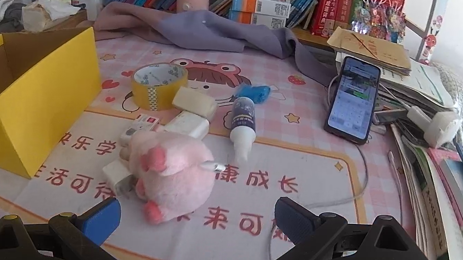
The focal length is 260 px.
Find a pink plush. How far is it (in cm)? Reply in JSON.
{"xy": [165, 160], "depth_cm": 21.3}
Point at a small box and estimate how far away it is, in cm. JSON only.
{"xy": [248, 3], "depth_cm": 56.5}
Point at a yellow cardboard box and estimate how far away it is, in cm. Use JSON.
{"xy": [7, 104], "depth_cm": 21.9}
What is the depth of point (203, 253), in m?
0.230
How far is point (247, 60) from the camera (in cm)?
54.0
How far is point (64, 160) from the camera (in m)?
0.307
